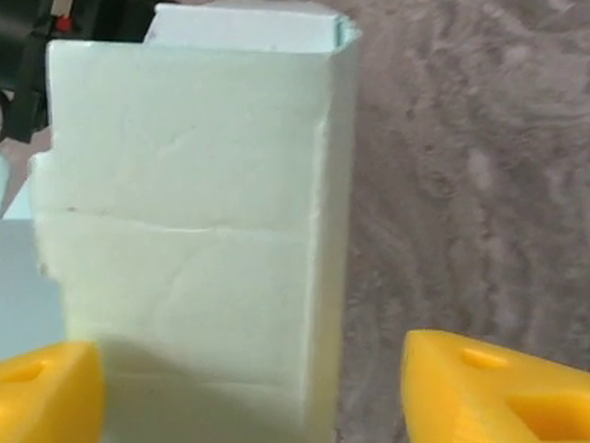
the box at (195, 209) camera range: 3.3 inches
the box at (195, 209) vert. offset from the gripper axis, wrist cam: up by 1.0 inches
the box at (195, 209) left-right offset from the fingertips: left by 0.3 inches
